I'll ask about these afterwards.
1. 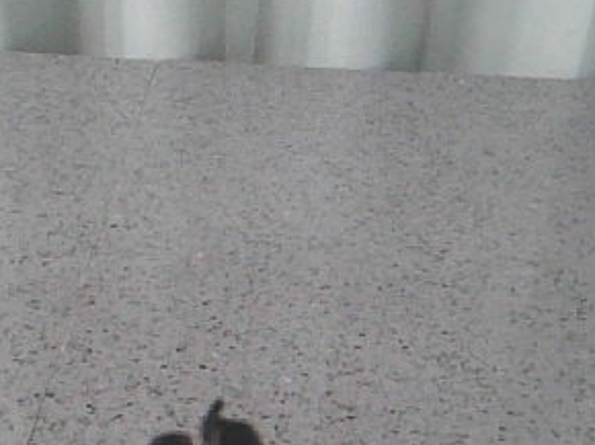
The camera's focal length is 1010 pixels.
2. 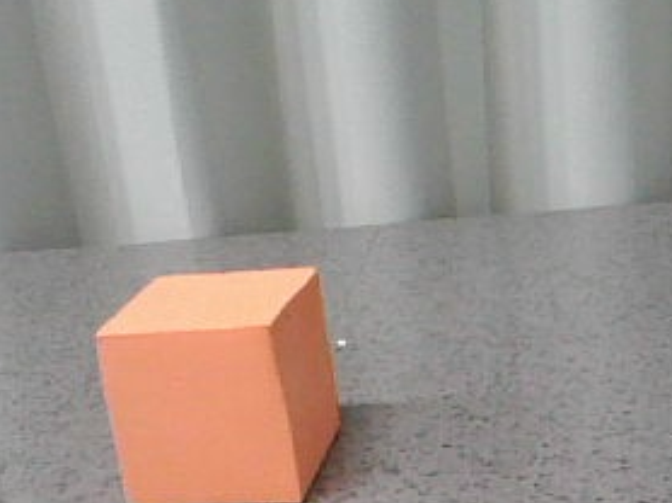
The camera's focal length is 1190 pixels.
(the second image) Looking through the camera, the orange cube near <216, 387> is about 15 inches away.
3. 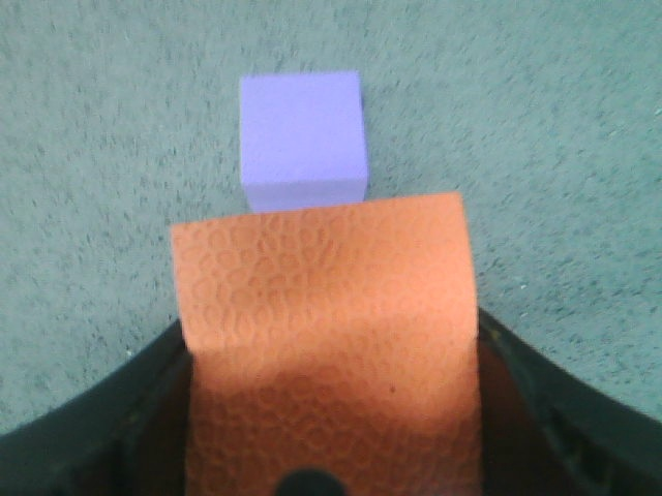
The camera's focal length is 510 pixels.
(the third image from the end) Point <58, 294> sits 17 inches from the camera.
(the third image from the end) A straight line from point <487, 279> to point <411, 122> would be 6 inches long.
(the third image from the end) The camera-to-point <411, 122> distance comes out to 24 inches.
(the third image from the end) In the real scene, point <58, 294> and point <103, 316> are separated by 1 inch, point to point.
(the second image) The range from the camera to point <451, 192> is 28 inches.
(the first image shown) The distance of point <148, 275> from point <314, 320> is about 3 inches.
